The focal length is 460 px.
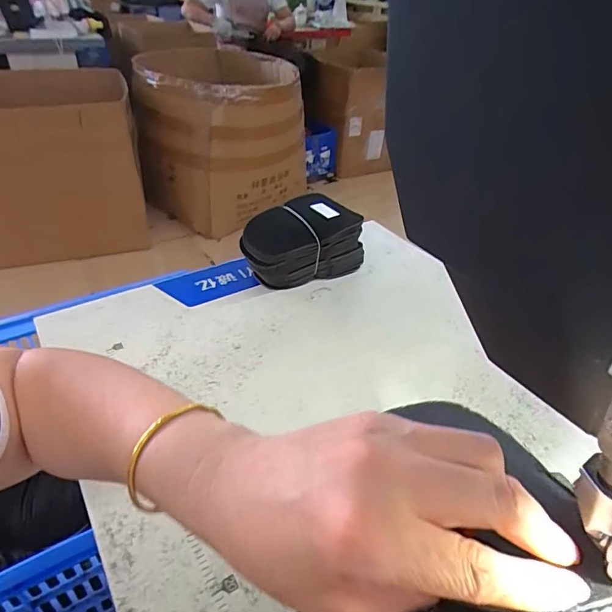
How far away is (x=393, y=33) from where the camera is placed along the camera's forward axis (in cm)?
11.5

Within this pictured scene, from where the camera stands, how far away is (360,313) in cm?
59.6

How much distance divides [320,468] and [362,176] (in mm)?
2853

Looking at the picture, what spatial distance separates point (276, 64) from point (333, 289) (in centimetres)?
202.9

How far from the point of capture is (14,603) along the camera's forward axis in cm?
52.5

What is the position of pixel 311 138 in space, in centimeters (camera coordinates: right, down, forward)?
(3.4, -99.2, 273.8)

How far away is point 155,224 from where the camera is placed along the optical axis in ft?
7.574

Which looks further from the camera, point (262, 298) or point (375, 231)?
point (375, 231)

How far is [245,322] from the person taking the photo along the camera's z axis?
573 mm

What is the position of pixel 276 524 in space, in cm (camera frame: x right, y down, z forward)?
(-1.0, 7.6, 16.2)

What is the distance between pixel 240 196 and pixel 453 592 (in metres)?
2.127

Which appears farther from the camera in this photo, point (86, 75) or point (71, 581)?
point (86, 75)

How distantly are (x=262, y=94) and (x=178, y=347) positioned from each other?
5.188 ft

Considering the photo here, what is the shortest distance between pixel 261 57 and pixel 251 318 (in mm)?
2040

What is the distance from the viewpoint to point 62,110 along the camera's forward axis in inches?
62.50

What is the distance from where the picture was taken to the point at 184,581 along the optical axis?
34.0 cm

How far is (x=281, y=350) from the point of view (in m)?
0.543

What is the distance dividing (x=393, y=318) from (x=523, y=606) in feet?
1.435

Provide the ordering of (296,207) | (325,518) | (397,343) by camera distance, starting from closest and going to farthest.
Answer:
(325,518)
(397,343)
(296,207)

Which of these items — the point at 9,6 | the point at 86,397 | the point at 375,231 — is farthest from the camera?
the point at 9,6

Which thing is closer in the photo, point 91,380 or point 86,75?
point 91,380

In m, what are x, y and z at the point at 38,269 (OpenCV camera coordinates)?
(-1.206, -0.166, 2.084)

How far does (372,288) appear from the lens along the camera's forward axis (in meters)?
0.641
